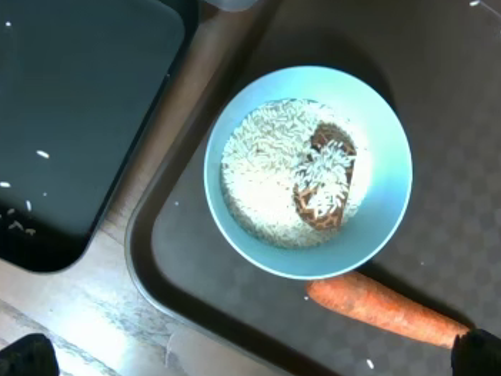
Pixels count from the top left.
The gripper backs away from the light-blue bowl at x=314, y=83 by moving to the left.
The light-blue bowl at x=314, y=83 is offset from the carrot at x=348, y=293, in the camera's directions, by 0.022 meters left, 0.127 meters up and 0.008 meters back.
